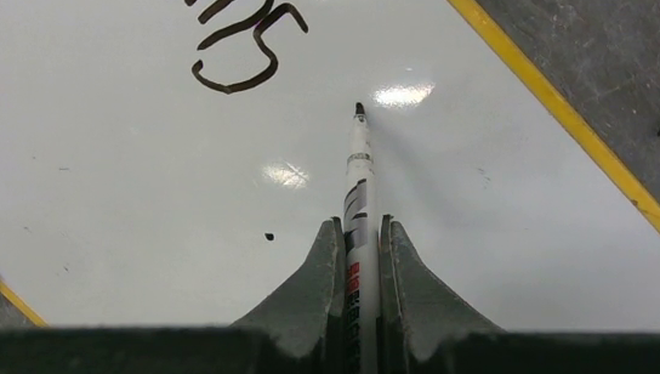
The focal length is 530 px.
Prompt: Q: distance between the spot at pixel (466, 140) and the spot at pixel (367, 115)?
(a) 7 centimetres
(b) 13 centimetres
(c) 24 centimetres
(d) 4 centimetres
Response: d

Prompt: Is the spot at pixel (466, 140) less than 8.1 centimetres out from the lens?
(a) No
(b) Yes
Response: a

Prompt: What's the distance to the spot at pixel (186, 233) from the camera position?
(a) 24 centimetres
(b) 36 centimetres
Response: a

Prompt: Given 10 centimetres, is the spot at pixel (367, 115) nearer the camera than that?
(a) No
(b) Yes
Response: a

Prompt: Which is closer to where the photo was taken from, the spot at pixel (620, 28) or the spot at pixel (464, 88)?
(a) the spot at pixel (620, 28)
(b) the spot at pixel (464, 88)
Response: b

